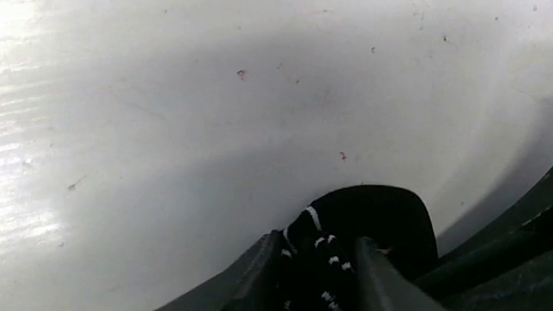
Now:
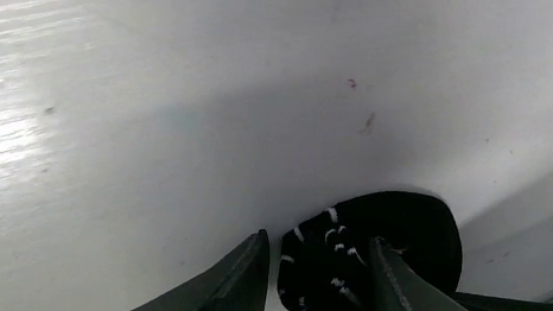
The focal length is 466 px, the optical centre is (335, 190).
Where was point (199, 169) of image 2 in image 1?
[206, 238]
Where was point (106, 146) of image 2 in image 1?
[121, 219]
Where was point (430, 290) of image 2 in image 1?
on the gripper
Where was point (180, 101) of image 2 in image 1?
[191, 175]
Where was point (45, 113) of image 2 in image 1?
[68, 190]
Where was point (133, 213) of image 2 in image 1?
[142, 283]
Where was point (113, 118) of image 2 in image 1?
[129, 192]
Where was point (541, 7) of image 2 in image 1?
[494, 87]
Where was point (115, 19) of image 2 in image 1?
[137, 104]
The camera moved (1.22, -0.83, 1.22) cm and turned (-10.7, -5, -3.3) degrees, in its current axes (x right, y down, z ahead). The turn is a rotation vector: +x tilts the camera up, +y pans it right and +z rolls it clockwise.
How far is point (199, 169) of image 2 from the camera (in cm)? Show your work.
Same point in image 1: (206, 238)
Lens distortion: small
Without the rotation = (206, 238) rotated by (10.7, 5, 3.3) degrees = (249, 144)
Shift in x = 249 - 199 = 50 px
Pixels from centre = 249 - 335 = -86 px
Depth = (focal length * move right - pixels from centre * move ahead) / shift = (466 * 1.22 - (-86) * 1.22) / 50 = (568.52 - (-104.92)) / 50 = 673.44 / 50 = 13.5 cm
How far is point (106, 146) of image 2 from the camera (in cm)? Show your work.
Same point in image 1: (121, 219)
Lens distortion: small
Without the rotation = (121, 219) rotated by (10.7, 5, 3.3) degrees = (168, 121)
Shift in x = 168 - 106 = 62 px
Pixels from centre = 168 - 335 = -167 px
Depth = (focal length * move right - pixels from centre * move ahead) / shift = (466 * 1.22 - (-167) * 1.22) / 62 = (568.52 - (-203.74)) / 62 = 772.26 / 62 = 12.5 cm
